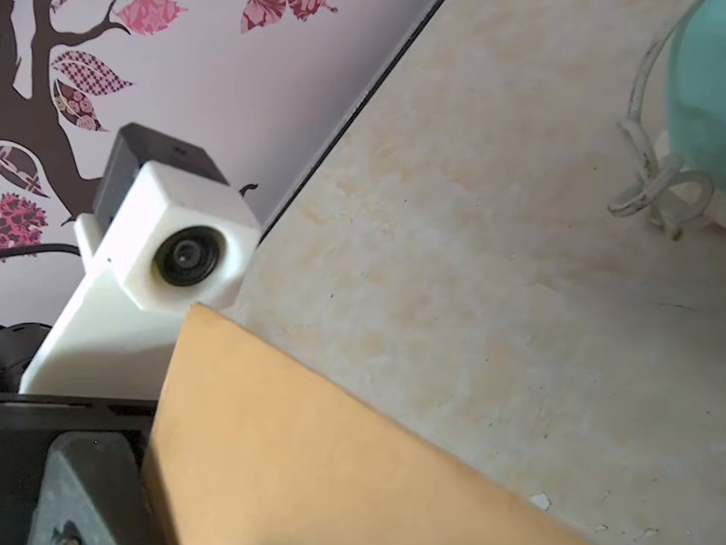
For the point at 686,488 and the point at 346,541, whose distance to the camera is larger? point at 686,488
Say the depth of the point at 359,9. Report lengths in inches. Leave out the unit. 29.3
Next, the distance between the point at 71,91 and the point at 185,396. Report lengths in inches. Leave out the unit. 21.9
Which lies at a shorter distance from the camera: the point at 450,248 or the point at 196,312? point at 196,312
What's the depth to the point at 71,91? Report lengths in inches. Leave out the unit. 20.8
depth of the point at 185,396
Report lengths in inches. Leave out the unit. 4.3
